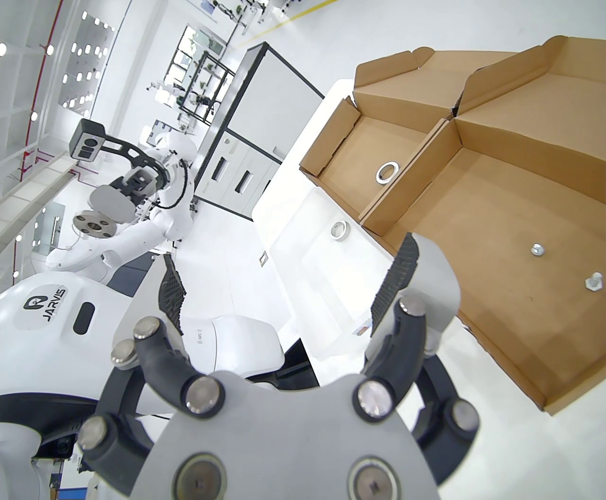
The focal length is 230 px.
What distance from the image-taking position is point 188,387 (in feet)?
0.197

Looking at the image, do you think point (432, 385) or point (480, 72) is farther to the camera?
point (480, 72)

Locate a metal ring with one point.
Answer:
[387,171]

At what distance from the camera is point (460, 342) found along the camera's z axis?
0.289 metres

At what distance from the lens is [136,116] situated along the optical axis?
496.7 centimetres

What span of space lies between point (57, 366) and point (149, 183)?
322mm

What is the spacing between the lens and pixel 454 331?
11.74 inches

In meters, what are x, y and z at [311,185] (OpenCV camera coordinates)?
(0.063, -0.171, 0.677)

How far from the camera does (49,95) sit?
4234 millimetres

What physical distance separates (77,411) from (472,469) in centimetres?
59.0

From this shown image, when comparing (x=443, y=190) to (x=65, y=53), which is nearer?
(x=443, y=190)

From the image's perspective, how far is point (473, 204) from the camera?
326 millimetres

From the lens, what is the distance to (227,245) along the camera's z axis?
3.129 m

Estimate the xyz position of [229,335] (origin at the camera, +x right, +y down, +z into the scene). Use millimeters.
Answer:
(-149, 229, 564)

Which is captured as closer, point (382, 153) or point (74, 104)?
point (382, 153)

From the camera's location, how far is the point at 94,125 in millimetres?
341

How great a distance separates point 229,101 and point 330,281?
906 mm

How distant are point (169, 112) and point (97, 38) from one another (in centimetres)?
181.1
